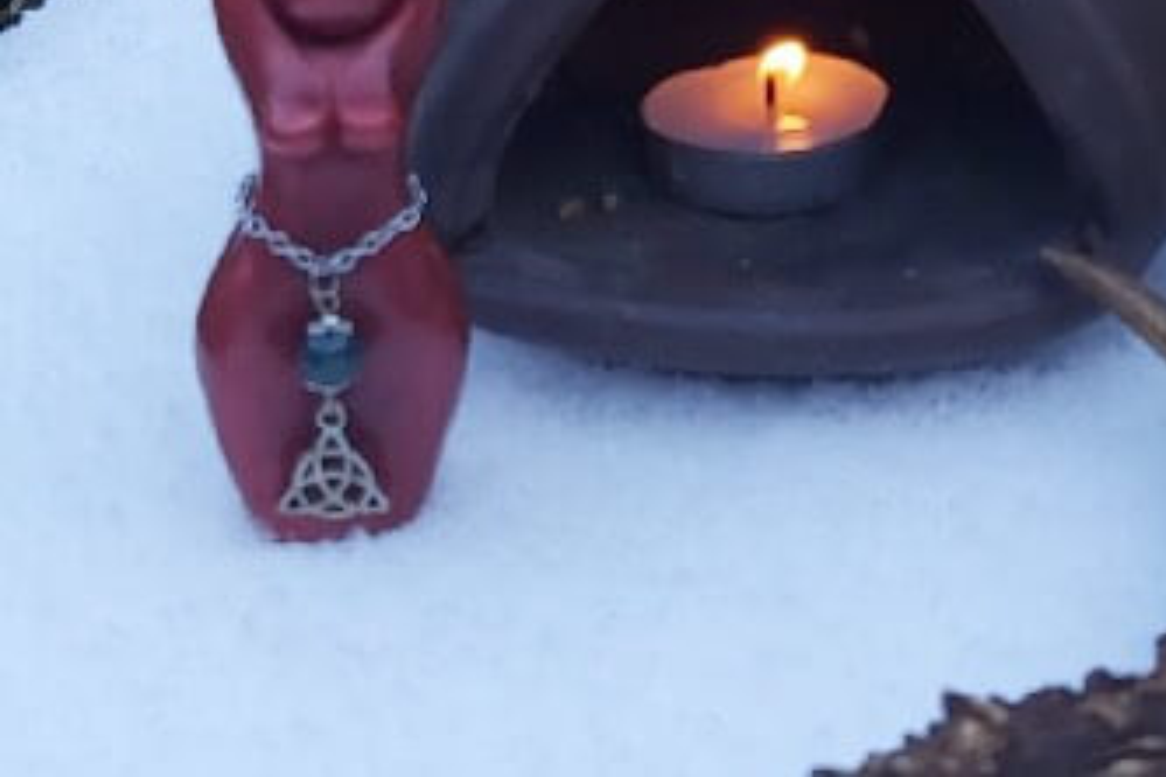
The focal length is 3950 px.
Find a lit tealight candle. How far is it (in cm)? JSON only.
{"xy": [765, 131], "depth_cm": 65.3}
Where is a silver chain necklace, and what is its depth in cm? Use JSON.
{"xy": [330, 358], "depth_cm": 56.8}
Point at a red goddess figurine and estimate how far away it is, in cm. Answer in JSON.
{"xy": [330, 187], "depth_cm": 57.2}
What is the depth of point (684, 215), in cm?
65.2
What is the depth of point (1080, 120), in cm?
61.2
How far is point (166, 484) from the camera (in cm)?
59.3
